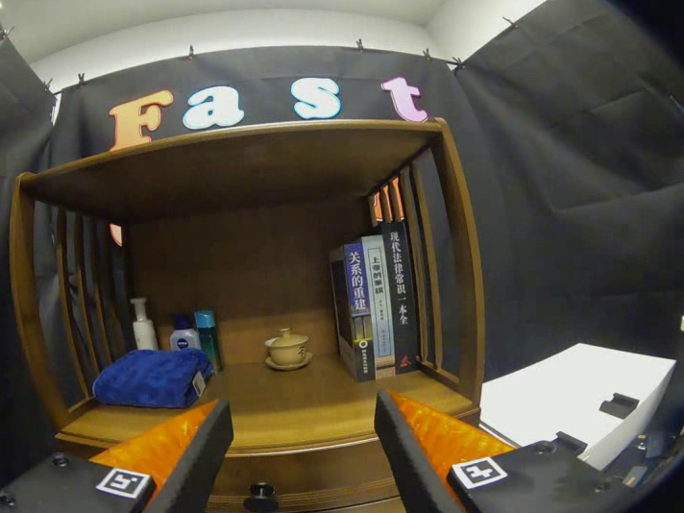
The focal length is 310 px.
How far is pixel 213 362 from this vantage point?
56.7 centimetres

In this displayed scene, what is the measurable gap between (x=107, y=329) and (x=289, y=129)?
509 mm

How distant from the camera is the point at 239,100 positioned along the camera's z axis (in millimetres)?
1188

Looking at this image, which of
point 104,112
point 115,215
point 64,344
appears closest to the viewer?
point 115,215

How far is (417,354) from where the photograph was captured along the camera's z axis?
49.9cm

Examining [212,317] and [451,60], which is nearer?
[212,317]

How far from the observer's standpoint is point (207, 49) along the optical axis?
1212 mm

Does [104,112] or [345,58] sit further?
[345,58]

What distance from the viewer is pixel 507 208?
49.42 inches

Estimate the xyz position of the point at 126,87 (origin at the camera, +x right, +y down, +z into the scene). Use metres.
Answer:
(-1.001, -0.989, 1.050)

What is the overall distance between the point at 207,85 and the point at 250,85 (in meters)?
0.206

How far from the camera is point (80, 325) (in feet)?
1.210

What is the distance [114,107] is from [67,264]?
1237 millimetres

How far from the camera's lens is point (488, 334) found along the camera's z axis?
1.173 m

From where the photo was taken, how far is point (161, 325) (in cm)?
60.7

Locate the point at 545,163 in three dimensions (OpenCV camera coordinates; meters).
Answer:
(0.891, -0.466, 1.095)

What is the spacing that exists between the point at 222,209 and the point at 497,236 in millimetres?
1091

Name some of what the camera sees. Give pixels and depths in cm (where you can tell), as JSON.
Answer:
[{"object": "wooden countertop", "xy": [290, 411], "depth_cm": 38.3}, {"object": "saucer", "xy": [289, 365], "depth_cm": 56.3}, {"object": "white box", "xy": [578, 397]}, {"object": "dark round knob", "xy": [260, 497], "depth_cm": 25.2}, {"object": "folded blue towel", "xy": [153, 378], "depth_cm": 38.8}]
